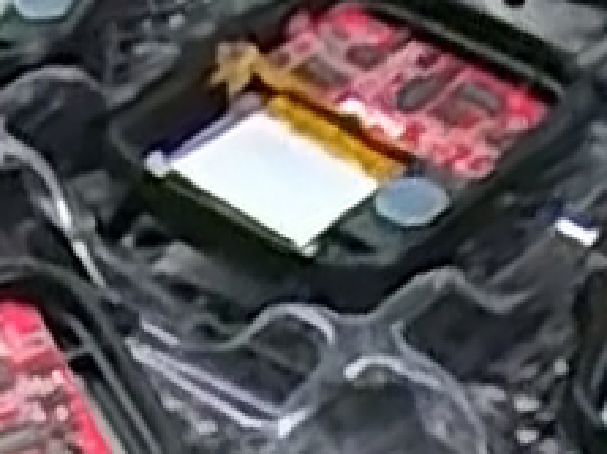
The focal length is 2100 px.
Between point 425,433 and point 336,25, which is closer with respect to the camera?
point 425,433

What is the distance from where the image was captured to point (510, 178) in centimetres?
20.8

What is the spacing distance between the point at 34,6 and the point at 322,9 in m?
0.031

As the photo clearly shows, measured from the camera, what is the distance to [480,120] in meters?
0.216

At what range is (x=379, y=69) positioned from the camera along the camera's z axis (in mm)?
225

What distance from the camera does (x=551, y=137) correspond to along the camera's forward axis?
0.212 m

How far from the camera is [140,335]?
0.654 feet

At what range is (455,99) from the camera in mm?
219

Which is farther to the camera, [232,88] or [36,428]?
[232,88]

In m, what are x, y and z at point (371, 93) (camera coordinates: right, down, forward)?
(0.007, -0.014, 0.222)

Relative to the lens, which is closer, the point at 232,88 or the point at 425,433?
the point at 425,433

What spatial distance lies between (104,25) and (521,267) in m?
0.057

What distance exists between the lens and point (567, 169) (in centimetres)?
21.2

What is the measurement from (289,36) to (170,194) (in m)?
0.025

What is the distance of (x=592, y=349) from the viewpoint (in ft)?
0.629

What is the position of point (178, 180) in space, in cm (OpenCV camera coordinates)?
(-1.3, -0.5, 21.3)

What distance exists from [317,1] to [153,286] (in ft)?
0.141

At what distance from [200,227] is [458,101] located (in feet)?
0.098

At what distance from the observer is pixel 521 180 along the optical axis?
8.21 inches

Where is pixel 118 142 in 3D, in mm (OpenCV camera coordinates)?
(-19, -9, 216)
